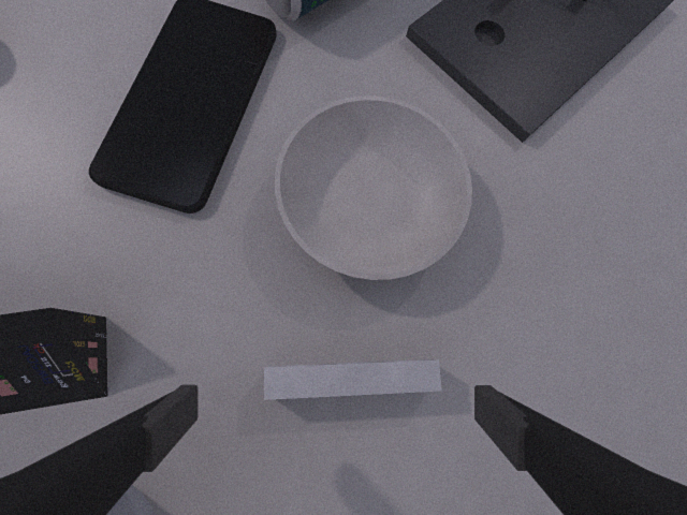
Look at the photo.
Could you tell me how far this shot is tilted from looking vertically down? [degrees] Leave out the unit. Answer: 15
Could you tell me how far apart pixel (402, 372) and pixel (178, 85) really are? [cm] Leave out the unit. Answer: 22
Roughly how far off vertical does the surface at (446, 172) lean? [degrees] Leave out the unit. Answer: 38
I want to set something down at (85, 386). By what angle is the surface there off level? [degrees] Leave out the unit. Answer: 47
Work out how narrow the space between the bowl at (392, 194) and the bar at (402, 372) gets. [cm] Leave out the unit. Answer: 4
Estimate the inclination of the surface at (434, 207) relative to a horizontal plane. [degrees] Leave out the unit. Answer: 41
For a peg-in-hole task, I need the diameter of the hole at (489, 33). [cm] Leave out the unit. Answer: 2
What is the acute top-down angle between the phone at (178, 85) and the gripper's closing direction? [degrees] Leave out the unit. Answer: 73
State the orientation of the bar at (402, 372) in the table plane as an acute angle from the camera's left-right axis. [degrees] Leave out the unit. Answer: 2
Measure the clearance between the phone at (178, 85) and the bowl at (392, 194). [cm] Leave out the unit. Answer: 4
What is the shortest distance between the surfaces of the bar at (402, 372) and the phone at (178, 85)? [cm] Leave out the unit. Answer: 10
